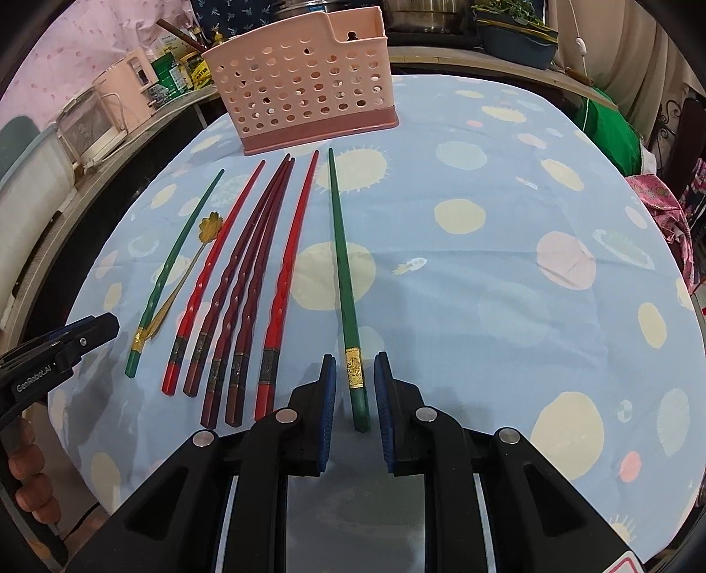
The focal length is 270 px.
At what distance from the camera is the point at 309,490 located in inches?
3.94

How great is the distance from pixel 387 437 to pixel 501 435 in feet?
0.116

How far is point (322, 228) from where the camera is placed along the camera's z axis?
7.23 inches

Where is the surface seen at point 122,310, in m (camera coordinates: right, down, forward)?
(-0.213, 0.013, 0.184)

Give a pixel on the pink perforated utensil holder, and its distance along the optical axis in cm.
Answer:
(305, 84), 20.7 cm

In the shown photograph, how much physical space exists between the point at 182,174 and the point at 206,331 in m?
0.288

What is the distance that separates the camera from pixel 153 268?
0.202 m

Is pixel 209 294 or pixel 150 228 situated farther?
pixel 150 228

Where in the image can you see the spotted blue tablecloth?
(486, 287)

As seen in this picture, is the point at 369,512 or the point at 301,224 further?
the point at 301,224

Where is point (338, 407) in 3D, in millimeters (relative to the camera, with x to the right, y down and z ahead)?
(-8, 52, 120)

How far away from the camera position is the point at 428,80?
1.173ft

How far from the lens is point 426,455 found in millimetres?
66

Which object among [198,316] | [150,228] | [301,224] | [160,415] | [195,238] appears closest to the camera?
[160,415]

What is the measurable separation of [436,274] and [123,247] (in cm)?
34.3

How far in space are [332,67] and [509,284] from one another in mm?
246

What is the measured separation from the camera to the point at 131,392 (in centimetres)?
13.9

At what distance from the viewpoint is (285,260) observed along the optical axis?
168mm

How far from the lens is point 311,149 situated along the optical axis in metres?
0.252
